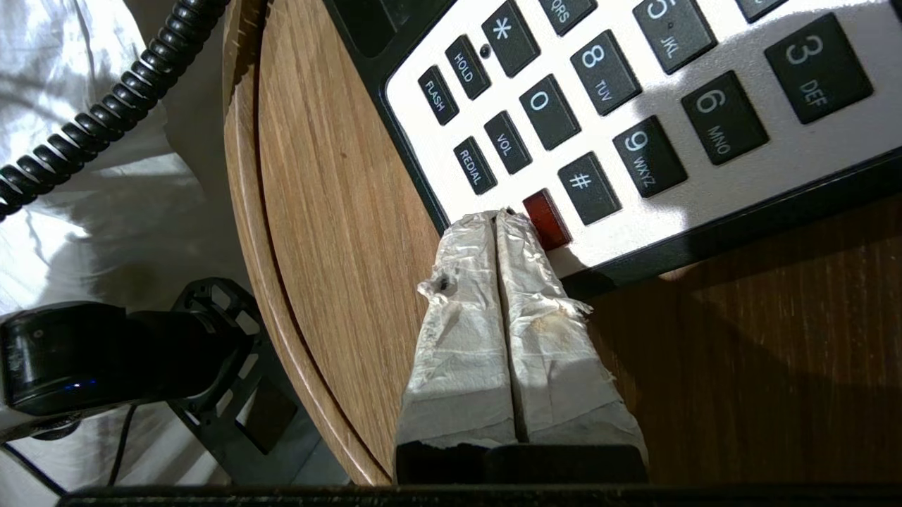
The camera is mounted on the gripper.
Before I go further, how long is the keys at pixel 599,91? Report lengths in centimetres. That's around 1.5 cm.
